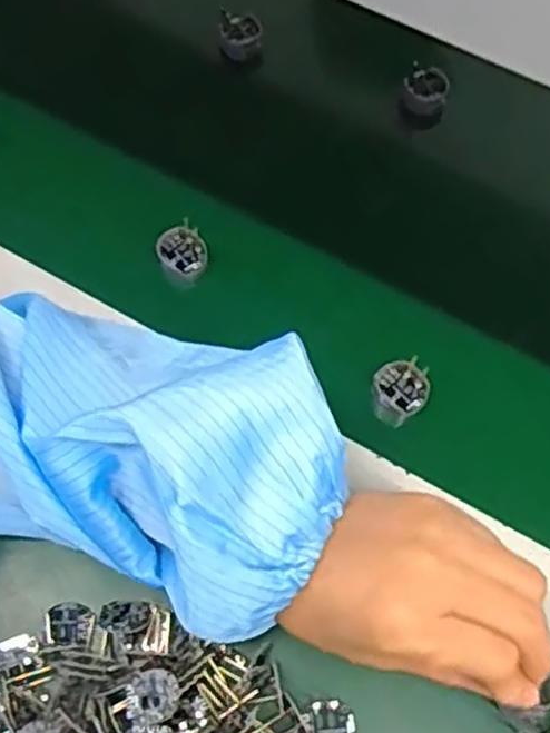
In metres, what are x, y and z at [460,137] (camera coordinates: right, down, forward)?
(0.172, -0.209, 0.751)

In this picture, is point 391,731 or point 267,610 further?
point 391,731

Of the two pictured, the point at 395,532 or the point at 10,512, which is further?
the point at 10,512

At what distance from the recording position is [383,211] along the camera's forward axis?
804 mm

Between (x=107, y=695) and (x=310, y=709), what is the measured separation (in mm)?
92

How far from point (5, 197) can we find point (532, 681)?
15.83 inches

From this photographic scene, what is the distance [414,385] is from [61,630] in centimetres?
21.6

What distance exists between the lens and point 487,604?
30.2 centimetres

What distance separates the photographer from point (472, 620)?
299mm

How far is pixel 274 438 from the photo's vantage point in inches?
12.27

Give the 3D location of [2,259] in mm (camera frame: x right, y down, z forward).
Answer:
(-152, -58, 443)

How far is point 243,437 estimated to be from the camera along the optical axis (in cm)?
30.9

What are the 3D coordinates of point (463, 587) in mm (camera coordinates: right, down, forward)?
(73, 87, 301)

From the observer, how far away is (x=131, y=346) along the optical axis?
38.7 cm

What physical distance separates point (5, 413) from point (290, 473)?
0.399 ft

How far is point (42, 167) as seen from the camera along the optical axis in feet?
1.616

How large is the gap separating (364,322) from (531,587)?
18.9cm

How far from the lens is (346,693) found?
35.4cm

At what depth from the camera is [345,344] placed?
45.6 centimetres

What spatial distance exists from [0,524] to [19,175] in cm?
23.1
